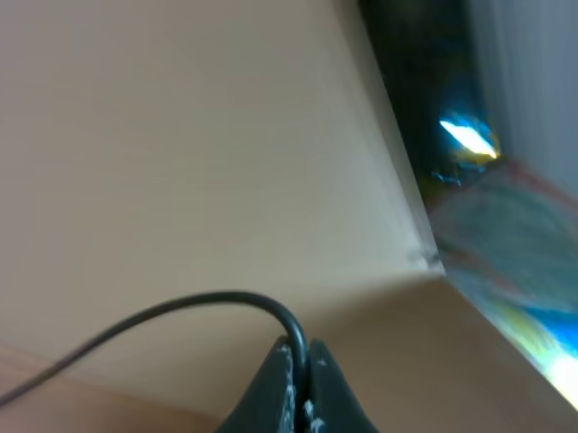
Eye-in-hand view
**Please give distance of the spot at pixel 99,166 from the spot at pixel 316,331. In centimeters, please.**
About 68.3 cm

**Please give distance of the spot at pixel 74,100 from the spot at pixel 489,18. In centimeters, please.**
About 221.8 cm

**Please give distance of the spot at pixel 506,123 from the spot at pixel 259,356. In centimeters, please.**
About 221.3 cm

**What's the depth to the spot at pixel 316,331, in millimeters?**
About 1013 mm

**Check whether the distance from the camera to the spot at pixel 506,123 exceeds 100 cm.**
Yes

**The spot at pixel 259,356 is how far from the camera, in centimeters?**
About 98.6 cm

